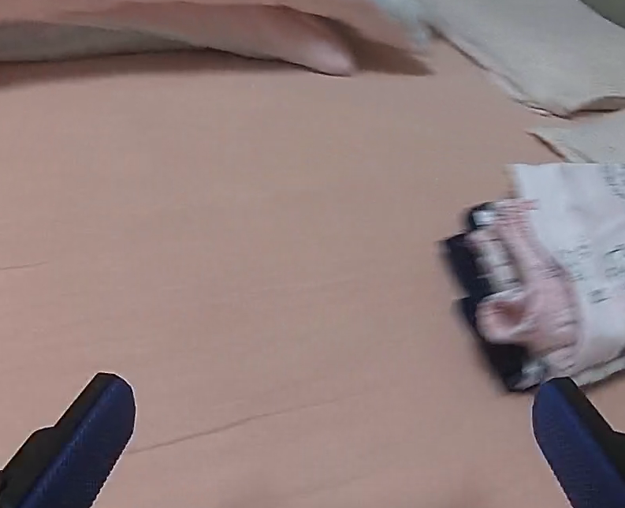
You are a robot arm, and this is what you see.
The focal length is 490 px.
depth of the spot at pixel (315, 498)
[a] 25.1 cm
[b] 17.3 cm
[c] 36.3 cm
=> a
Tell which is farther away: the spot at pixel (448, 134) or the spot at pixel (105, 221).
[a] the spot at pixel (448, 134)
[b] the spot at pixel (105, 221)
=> a
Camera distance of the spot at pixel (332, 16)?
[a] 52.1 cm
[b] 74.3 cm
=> a
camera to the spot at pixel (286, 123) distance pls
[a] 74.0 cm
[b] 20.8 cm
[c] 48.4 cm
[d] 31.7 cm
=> c
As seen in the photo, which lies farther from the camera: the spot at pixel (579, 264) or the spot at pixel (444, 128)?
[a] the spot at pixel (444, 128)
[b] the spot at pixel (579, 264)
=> a
